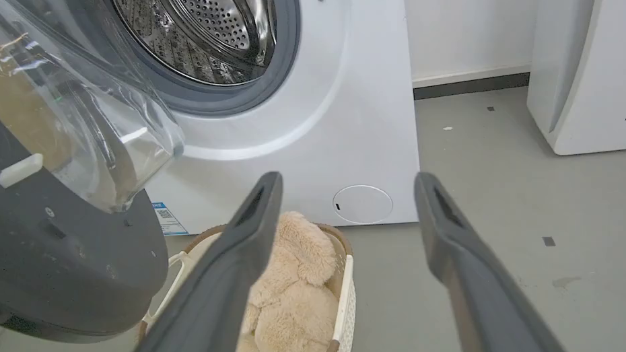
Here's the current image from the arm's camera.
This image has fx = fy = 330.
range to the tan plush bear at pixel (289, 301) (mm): 492
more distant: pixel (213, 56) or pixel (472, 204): pixel (213, 56)
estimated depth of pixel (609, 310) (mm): 455
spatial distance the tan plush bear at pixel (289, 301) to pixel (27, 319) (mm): 331
